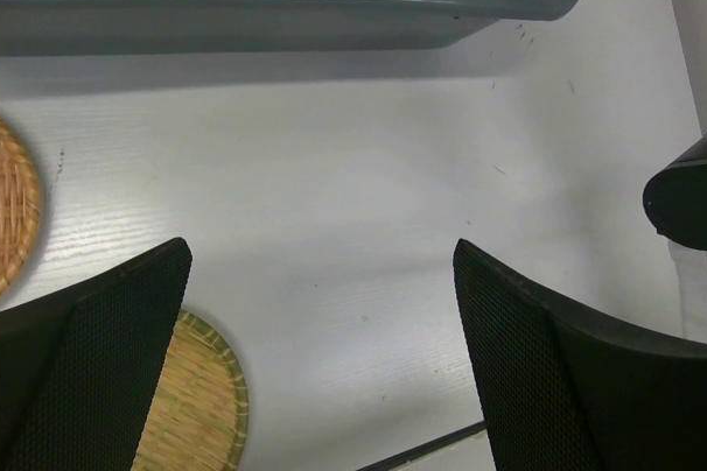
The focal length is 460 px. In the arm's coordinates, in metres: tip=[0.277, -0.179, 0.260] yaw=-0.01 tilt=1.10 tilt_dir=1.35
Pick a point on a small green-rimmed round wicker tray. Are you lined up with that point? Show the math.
Small green-rimmed round wicker tray: at (198, 417)
Spot straight below the gripper: (215, 263)
Gap right in the picture ~ -0.008 m
Gap up in the picture ~ -0.118 m
Picture right, in the arm's axes = (cos(yaw), sin(yaw)) = (cos(-0.01), sin(-0.01)) = (1.000, -0.010)
Picture up, in the arm's axes = (-sin(yaw), cos(yaw)) = (0.010, 1.000)
Move = gap right * picture right + gap up * picture up = -0.008 * (1.000, -0.010) + (-0.118) * (0.010, 1.000) = (-0.009, -0.118) m
Target = tip + move = (0.277, -0.179) + (-0.009, -0.118) = (0.268, -0.297) m
Distance to move = sqrt((-0.009)**2 + (-0.118)**2) = 0.118 m
Lined up (within 0.02 m)? 0.118 >= 0.02, so no
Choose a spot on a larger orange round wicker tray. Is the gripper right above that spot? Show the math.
Larger orange round wicker tray: at (1, 184)
Spot straight below the gripper: (215, 263)
Gap right in the picture ~ -0.152 m
Gap up in the picture ~ 0.050 m
Picture right, in the arm's axes = (cos(yaw), sin(yaw)) = (cos(-0.01), sin(-0.01)) = (1.000, -0.010)
Picture up, in the arm's axes = (-sin(yaw), cos(yaw)) = (0.010, 1.000)
Move = gap right * picture right + gap up * picture up = -0.152 * (1.000, -0.010) + 0.050 * (0.010, 1.000) = (-0.151, 0.052) m
Target = tip + move = (0.277, -0.179) + (-0.151, 0.052) = (0.126, -0.127) m
Distance to move = sqrt((-0.151)**2 + 0.052**2) = 0.160 m
Lined up (within 0.02 m)? 0.160 >= 0.02, so no
